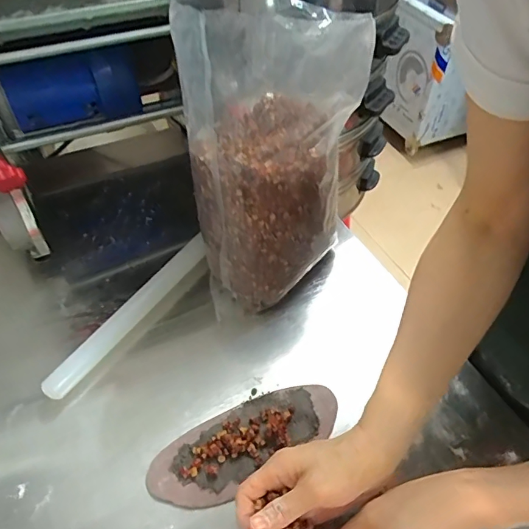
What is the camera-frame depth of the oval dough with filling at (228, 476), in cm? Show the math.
Edge pixels: (157, 501), (328, 388)
Real span across the view ~ 20.6 cm
Span in the image = sqrt((328 - 157)**2 + (501 - 388)**2) = 205 px
Focal length ~ 460 px
Depth = focal length * real span / span in the image = 460 * 20.6 / 205 = 46.2 cm
